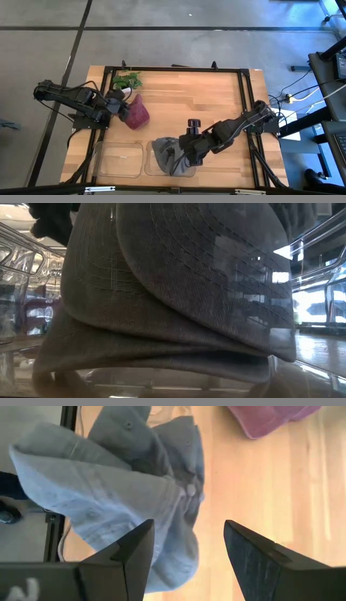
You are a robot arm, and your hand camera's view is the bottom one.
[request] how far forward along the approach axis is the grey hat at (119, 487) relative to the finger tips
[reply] 43 mm
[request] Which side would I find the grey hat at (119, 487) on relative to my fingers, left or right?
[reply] Left
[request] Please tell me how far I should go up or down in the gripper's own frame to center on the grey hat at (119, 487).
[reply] Up 18 mm
